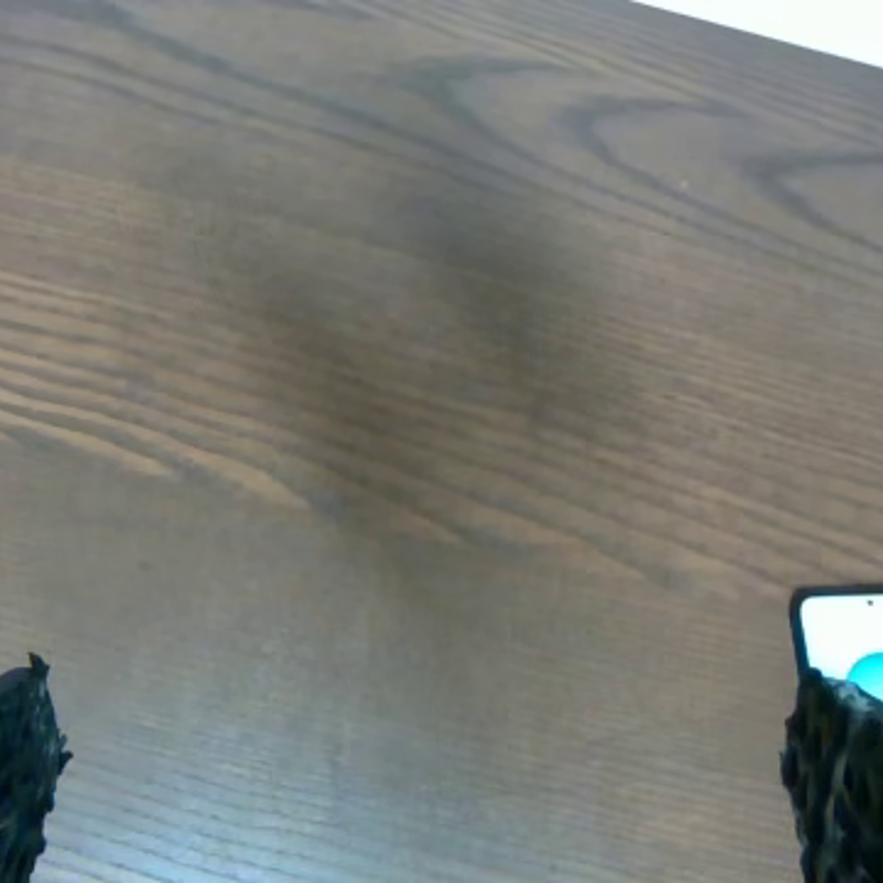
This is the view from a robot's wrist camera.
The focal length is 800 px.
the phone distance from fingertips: 347 millimetres.
